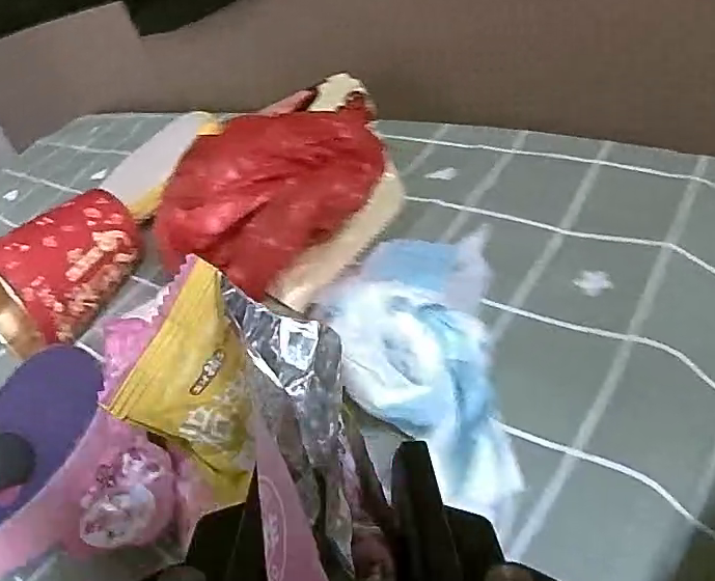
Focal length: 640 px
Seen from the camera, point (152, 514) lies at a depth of 190 mm.
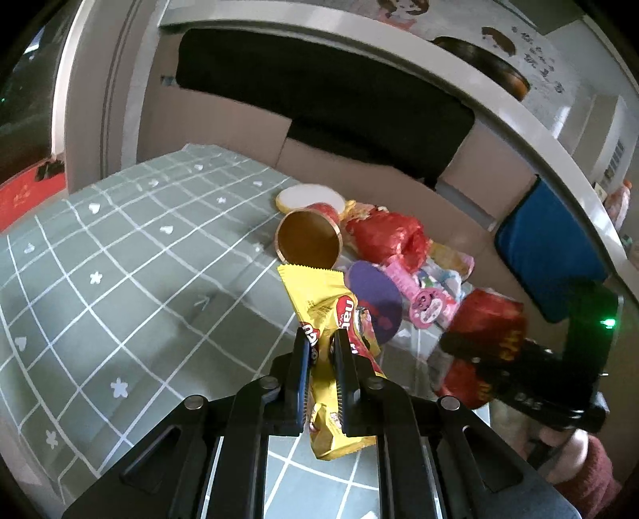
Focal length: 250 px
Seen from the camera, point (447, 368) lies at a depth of 161 mm.
